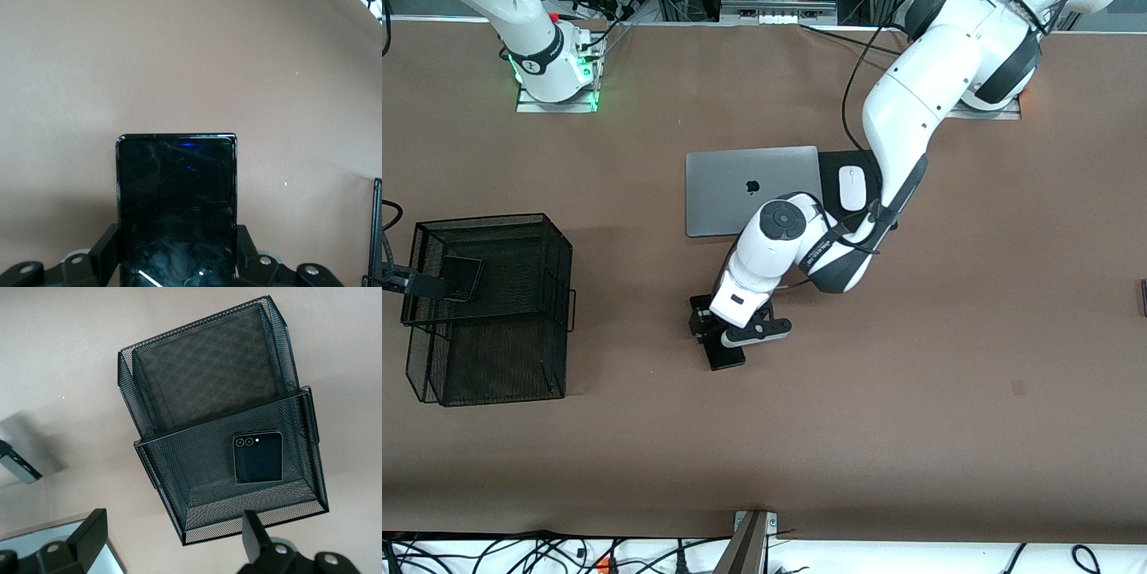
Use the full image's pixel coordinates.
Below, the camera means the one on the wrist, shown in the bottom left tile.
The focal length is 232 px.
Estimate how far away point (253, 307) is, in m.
0.40
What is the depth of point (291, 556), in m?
0.10
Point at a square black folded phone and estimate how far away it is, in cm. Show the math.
Pixel: (258, 457)
Opposite edges: (234, 458), (282, 455)
Apparent size = √((282 - 234)² + (458 - 455)²) = 48 px
Real size ≈ 7.0 cm
Depth = focal length × real size / apparent size = 232 × 7.0 / 48 = 33.8 cm
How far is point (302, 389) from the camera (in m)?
0.30
